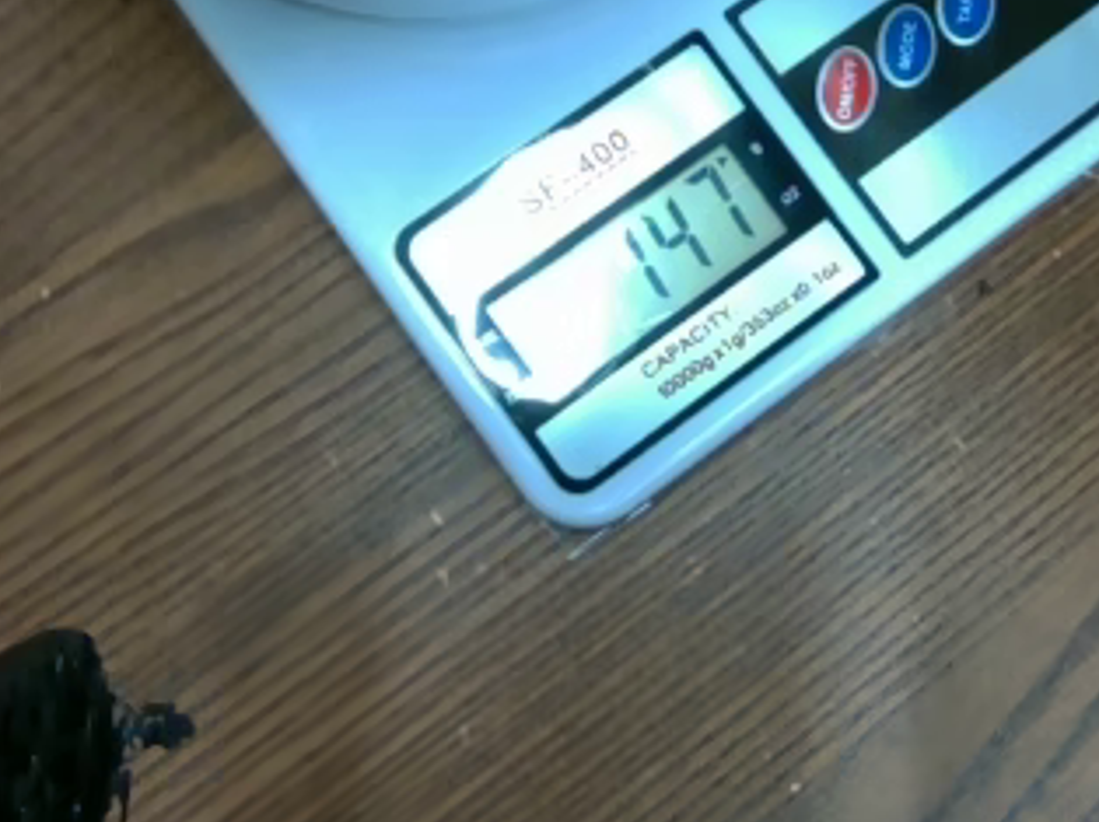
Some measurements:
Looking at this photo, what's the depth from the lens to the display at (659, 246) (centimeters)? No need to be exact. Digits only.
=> 20
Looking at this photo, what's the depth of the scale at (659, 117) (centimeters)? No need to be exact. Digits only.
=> 21
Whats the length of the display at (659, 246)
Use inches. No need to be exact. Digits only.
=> 2
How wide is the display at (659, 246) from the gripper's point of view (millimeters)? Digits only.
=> 21
